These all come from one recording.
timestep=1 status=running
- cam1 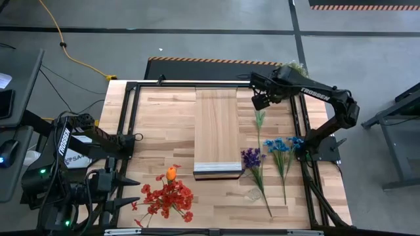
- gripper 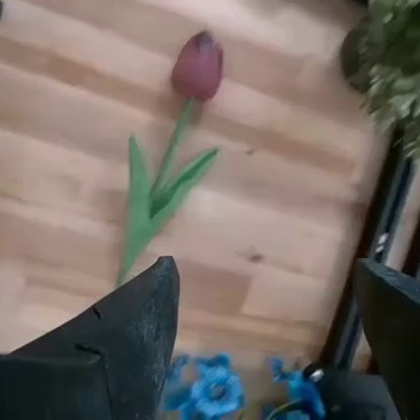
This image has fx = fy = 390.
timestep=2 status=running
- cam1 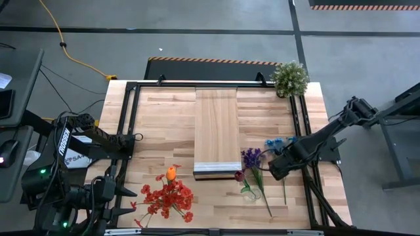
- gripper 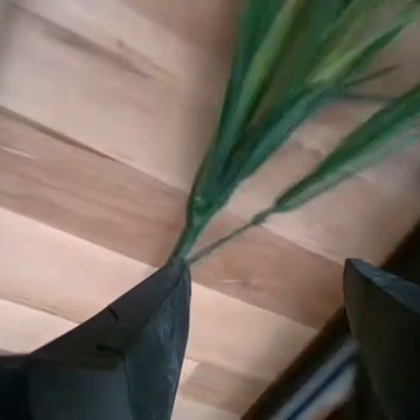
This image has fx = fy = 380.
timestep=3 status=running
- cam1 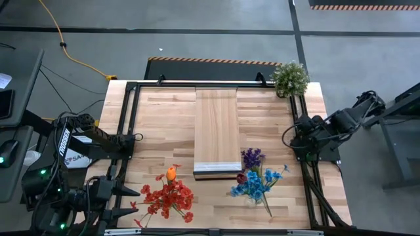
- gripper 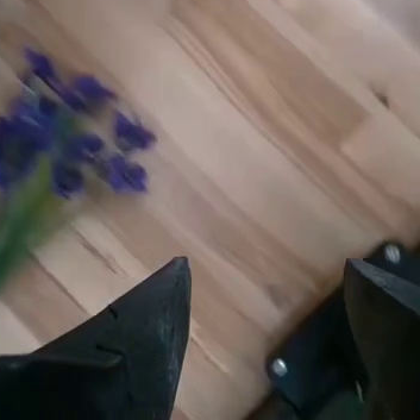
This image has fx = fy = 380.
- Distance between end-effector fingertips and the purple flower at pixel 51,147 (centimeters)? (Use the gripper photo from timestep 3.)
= 22.5
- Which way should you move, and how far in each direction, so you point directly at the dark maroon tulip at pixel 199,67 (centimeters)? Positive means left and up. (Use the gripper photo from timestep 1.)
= (3.8, 5.2)
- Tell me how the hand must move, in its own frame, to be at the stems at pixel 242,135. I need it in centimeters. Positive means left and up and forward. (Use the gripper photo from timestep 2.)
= (0.9, 2.8, 5.6)
